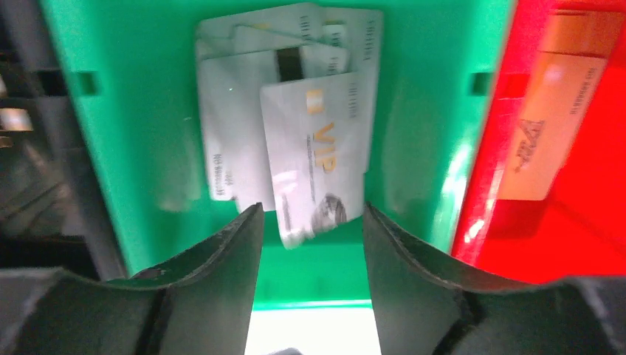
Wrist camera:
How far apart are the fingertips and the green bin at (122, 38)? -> 100 millimeters
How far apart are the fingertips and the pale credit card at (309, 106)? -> 58 millimeters
